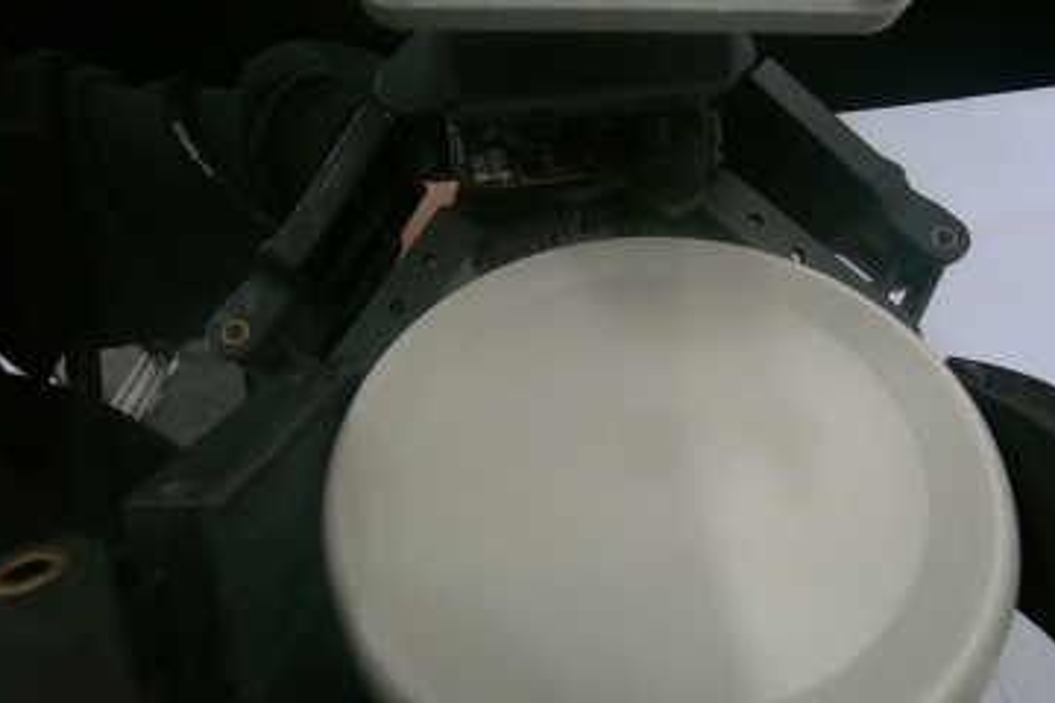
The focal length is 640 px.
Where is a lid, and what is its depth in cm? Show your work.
Pixel: (669, 499)
Opposite edges: (332, 471), (1000, 471)
Size in the image = 1000 - 332 = 668 px
Real size: about 7.3 cm
Distance from the camera = focal length * real size / size in the image = 640 * 7.3 / 668 = 7.0 cm
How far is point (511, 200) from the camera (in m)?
0.115
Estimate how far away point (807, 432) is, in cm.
7.3
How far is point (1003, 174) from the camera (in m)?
0.401
